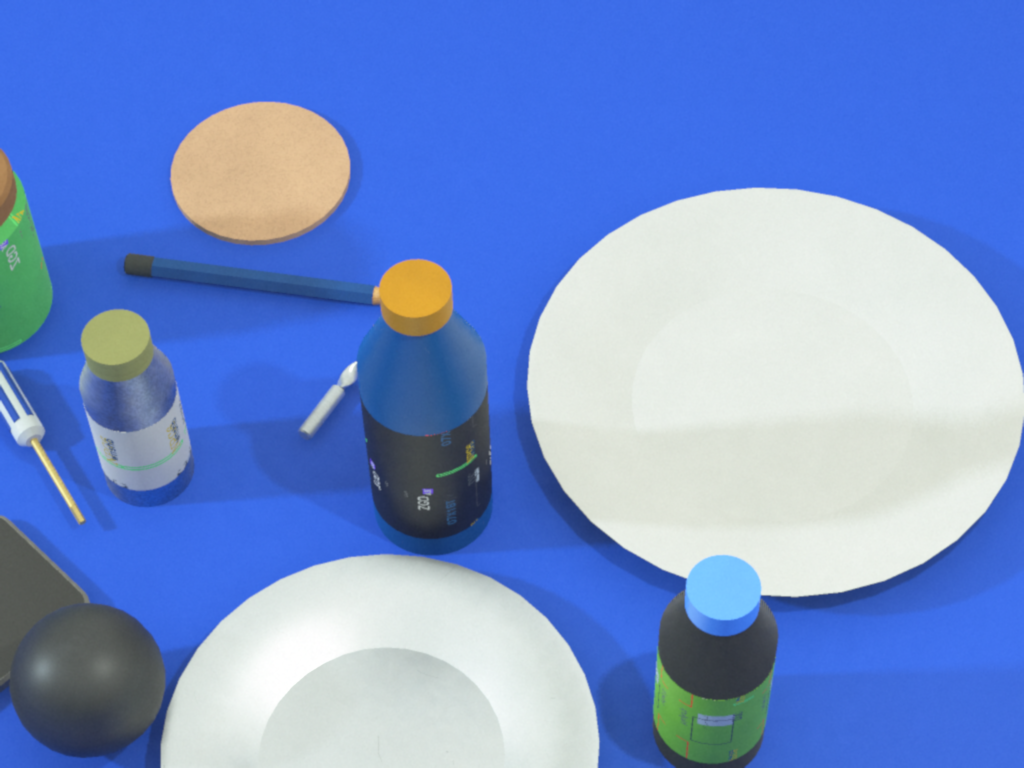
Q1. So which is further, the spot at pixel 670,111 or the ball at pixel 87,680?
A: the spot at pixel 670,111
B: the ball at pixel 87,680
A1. A

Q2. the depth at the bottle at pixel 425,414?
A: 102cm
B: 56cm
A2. A

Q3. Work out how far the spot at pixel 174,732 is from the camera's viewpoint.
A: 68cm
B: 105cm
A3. B

